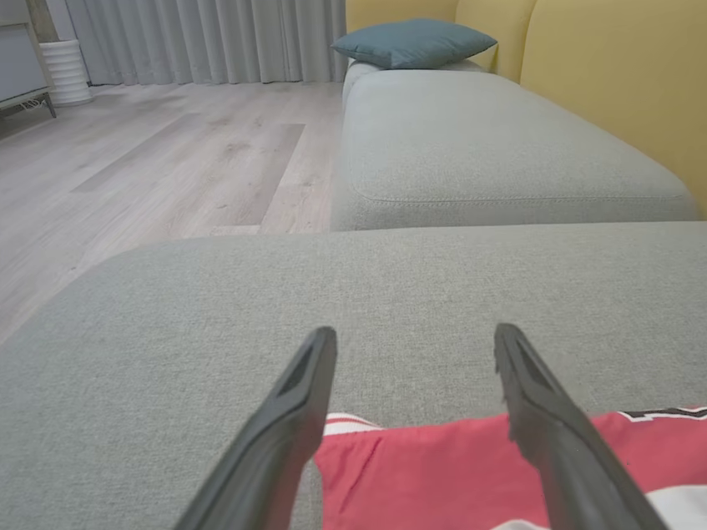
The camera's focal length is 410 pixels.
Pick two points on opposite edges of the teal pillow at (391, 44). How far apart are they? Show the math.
Actual span ≈ 64.0 cm
Edges: (334, 44), (495, 44)
Apparent span = 495 − 334 = 161 px
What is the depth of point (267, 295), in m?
0.302
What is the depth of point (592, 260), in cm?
34.4
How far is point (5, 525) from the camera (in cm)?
17.0
